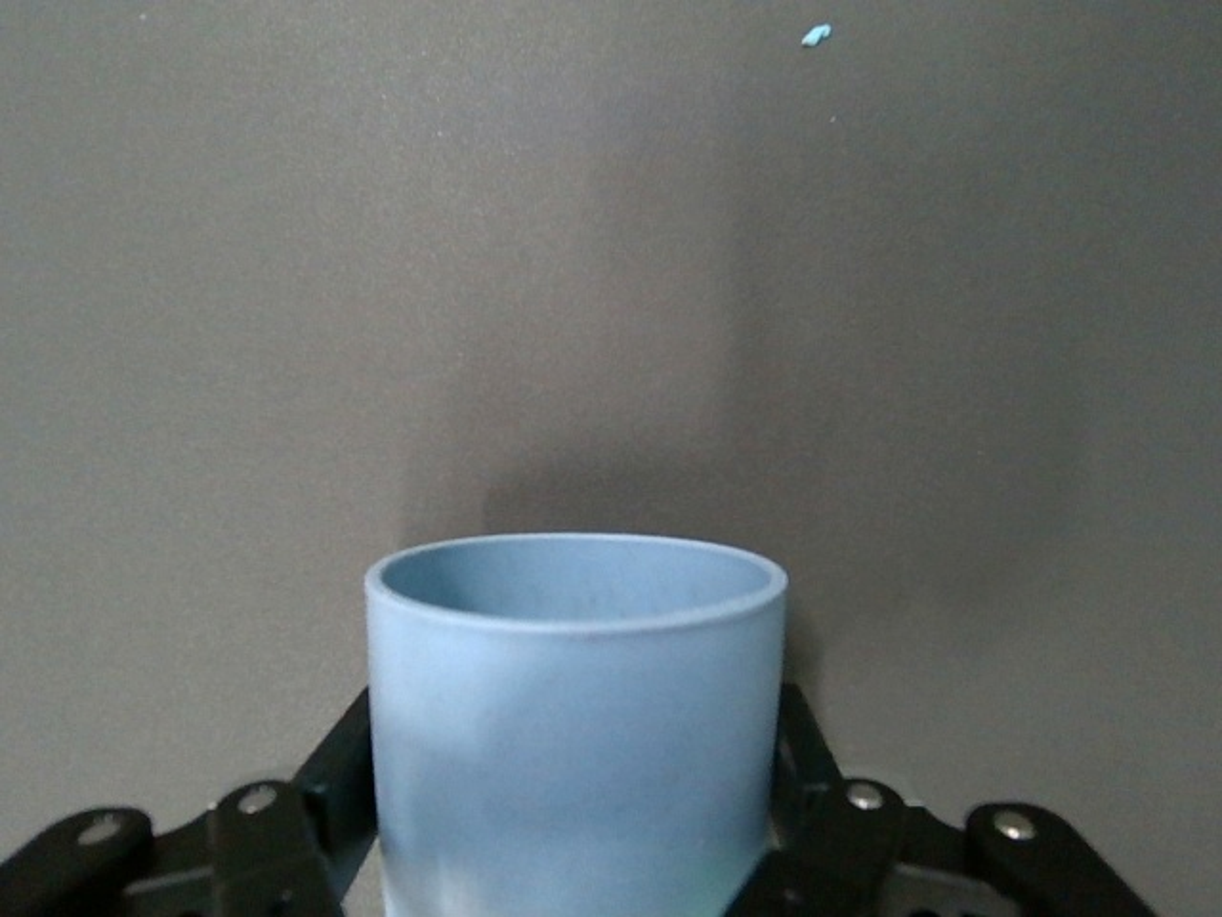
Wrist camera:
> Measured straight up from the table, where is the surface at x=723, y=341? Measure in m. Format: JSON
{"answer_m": 0.000}
